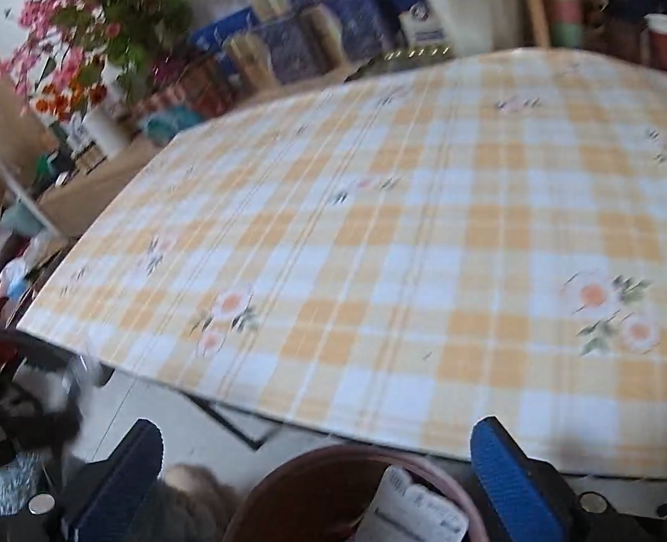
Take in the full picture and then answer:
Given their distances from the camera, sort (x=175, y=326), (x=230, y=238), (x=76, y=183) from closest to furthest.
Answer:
(x=175, y=326) → (x=230, y=238) → (x=76, y=183)

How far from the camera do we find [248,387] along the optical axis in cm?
24.3

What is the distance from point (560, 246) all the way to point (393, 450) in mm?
175

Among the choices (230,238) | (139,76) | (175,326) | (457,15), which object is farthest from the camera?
(139,76)

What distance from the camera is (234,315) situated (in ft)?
0.975

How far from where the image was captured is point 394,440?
186 mm

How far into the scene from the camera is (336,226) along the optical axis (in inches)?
13.02

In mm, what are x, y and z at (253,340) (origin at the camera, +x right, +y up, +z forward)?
(-58, -50, 271)

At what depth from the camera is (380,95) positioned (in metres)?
0.523

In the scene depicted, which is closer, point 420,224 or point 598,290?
point 598,290

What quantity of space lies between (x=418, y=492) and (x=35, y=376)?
5.615 ft

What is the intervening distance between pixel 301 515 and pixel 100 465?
1.270ft

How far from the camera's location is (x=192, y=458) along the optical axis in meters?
0.765

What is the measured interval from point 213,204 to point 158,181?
239mm

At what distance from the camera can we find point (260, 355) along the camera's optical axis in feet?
0.852

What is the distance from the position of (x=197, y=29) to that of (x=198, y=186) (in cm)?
85.5

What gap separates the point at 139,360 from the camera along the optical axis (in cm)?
30.1

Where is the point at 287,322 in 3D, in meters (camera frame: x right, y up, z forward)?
(-0.033, -0.036, 0.272)

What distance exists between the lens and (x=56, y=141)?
151.9cm

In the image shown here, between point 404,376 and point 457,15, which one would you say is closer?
point 404,376

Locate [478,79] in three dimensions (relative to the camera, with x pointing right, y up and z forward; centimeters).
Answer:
(20.5, 27.7, 47.5)

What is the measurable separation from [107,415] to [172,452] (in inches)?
13.14

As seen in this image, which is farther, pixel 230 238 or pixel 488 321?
pixel 230 238
